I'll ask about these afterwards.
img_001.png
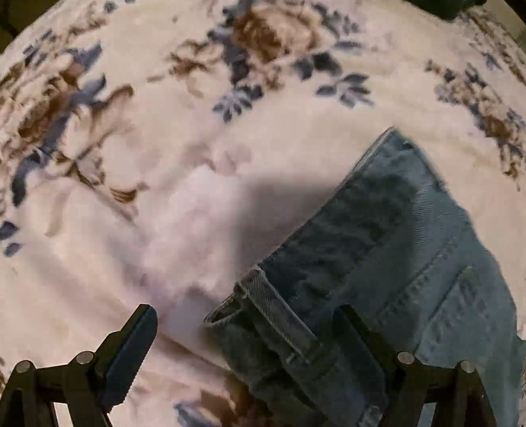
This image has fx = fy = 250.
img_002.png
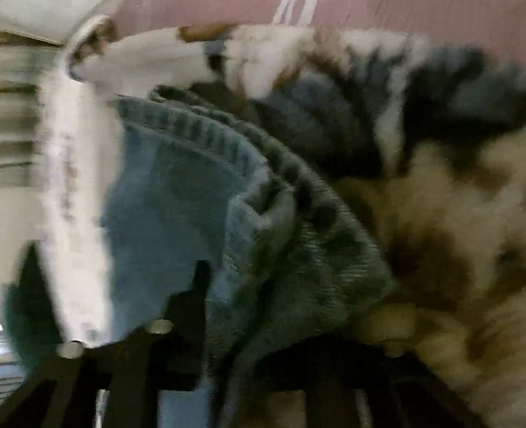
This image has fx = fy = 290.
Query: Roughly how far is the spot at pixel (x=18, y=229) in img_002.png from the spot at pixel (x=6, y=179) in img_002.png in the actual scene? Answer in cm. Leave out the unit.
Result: 35.2
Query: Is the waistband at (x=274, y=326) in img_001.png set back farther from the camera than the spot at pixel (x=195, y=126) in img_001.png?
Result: nope
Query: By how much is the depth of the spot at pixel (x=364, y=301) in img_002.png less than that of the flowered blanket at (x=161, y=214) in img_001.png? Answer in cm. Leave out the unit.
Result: 8.2
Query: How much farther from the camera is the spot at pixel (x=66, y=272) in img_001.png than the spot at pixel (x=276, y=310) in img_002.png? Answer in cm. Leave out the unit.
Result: 6.4
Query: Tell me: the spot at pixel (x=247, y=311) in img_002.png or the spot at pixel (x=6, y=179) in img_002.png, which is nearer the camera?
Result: spot at pixel (x=247, y=311) in img_002.png
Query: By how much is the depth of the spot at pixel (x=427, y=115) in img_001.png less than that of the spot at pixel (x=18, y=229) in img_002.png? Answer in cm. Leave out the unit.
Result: 102.8
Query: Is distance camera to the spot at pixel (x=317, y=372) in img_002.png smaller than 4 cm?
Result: nope
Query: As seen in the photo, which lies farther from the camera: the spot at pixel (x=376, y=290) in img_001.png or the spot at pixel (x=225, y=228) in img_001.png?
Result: spot at pixel (x=225, y=228) in img_001.png
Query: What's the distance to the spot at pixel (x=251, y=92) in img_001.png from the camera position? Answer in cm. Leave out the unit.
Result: 18.5
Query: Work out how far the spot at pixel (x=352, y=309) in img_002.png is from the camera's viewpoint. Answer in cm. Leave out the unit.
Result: 7.9
